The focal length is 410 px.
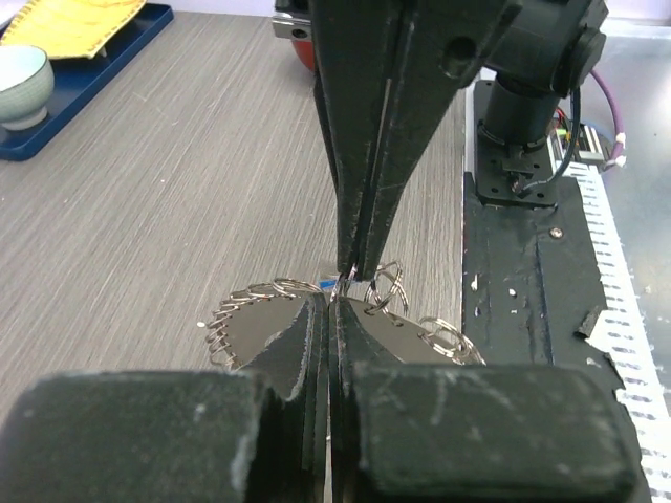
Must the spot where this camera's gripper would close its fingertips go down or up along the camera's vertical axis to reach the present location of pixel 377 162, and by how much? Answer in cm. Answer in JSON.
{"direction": "up", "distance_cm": 4.4}

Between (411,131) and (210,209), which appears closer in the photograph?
(411,131)

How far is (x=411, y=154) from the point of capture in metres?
0.115

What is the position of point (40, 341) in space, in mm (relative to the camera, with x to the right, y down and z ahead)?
(-218, 64, 300)

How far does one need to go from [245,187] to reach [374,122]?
300mm

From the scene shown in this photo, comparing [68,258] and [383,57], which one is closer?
[383,57]

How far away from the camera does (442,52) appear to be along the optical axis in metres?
0.098

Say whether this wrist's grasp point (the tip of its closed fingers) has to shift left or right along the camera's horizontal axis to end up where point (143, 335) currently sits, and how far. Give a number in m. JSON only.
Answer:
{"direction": "left", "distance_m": 0.138}

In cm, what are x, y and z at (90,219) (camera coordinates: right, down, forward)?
(-22.5, -3.1, 37.4)

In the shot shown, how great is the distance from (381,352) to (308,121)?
0.405 metres

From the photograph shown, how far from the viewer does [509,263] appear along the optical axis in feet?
1.088

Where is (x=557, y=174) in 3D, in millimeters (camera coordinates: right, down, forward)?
(184, -66, 341)

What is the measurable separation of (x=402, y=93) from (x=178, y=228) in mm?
303

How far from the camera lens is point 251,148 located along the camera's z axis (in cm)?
43.0

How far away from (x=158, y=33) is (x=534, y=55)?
0.531 metres

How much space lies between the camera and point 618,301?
1.005ft

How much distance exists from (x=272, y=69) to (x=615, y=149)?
1.320 ft

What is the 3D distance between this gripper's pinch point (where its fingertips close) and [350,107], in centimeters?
7.0

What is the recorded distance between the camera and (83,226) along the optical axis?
0.368 meters

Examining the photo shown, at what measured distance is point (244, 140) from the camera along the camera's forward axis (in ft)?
1.439

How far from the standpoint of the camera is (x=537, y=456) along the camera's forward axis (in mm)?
30

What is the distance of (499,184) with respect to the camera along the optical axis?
375mm

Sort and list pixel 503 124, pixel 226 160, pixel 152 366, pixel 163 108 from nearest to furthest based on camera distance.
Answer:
pixel 152 366 < pixel 503 124 < pixel 226 160 < pixel 163 108

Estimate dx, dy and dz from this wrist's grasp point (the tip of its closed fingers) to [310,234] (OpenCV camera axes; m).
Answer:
(-0.019, -0.035, 0.207)

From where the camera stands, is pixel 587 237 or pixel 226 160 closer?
pixel 587 237

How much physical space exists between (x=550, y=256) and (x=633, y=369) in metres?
0.099

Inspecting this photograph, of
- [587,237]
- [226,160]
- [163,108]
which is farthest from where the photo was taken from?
[163,108]
